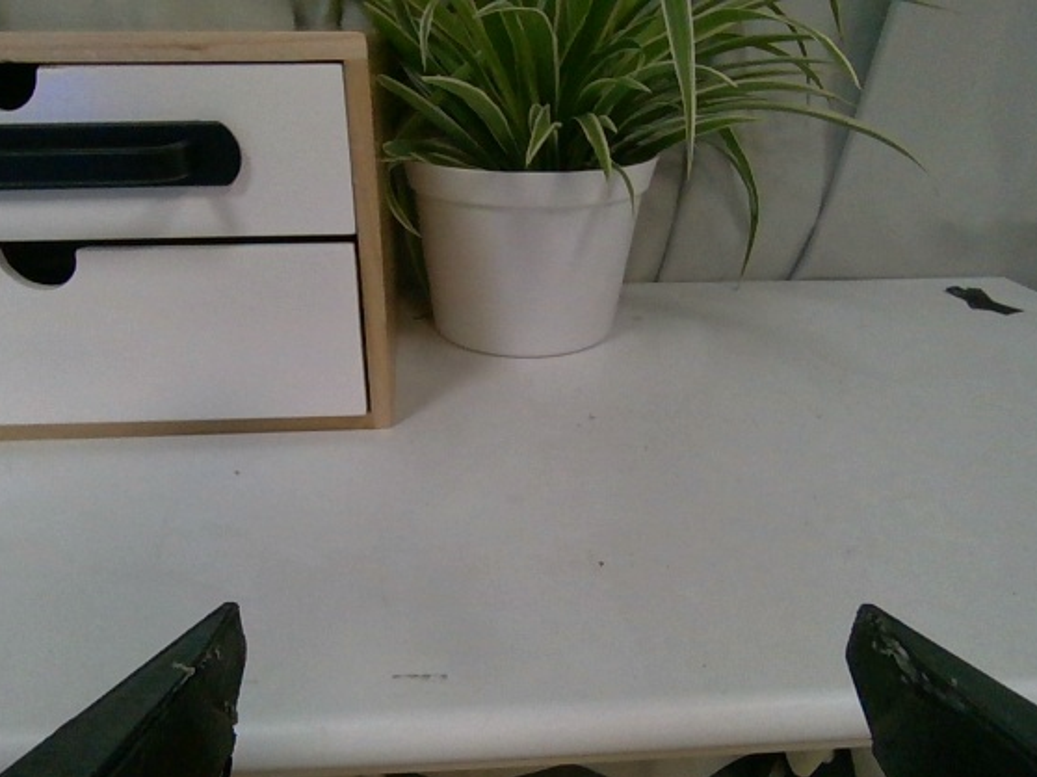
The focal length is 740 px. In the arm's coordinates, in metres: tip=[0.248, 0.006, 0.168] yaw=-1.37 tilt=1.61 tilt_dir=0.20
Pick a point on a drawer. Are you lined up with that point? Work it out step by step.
Drawer: pixel (294, 188)
Going straight down, the gripper lands: below the picture
Offset right in the picture ≈ -0.096 m
Offset up in the picture ≈ 0.306 m
Picture right, in the arm's axes = (cos(yaw), sin(yaw)) = (cos(-1.37), sin(-1.37)) = (0.199, -0.980)
Picture up, in the arm's axes = (-sin(yaw), cos(yaw)) = (0.980, 0.199)
Move = offset right × picture right + offset up × picture up = -0.096 × (0.199, -0.980) + 0.306 × (0.980, 0.199) = (0.281, 0.155) m
Target = tip + move = (0.248, 0.006) + (0.281, 0.155) = (0.529, 0.161) m
Length of the move = √(0.281² + 0.155²) = 0.321 m
Lined up (within 0.02 m)? 0.321 ≥ 0.02, so no
